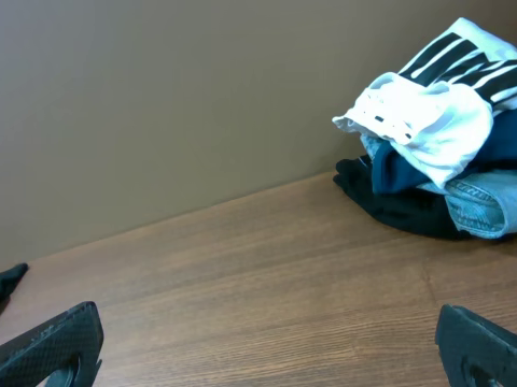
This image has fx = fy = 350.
- Would swinging the camera left bring the cloth located at 503,202 closer to the middle of the image?
A: no
B: yes
- A: no
- Would pulling the black garment located at 410,210 to the right bring it closer to the centre of the photo?
A: no
B: yes
- A: no
